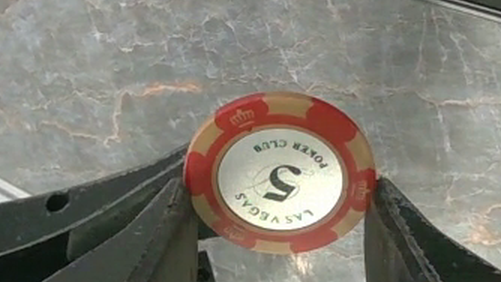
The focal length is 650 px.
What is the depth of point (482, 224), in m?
0.321
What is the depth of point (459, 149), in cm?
31.1
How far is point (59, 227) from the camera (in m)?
0.208
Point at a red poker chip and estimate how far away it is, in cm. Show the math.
Pixel: (278, 164)
Opposite edges: (185, 174), (375, 174)
Apparent size = 375 - 185 = 190 px
True size: about 3.9 cm
Distance = focal length * true size / apparent size = 650 * 3.9 / 190 = 13.3 cm
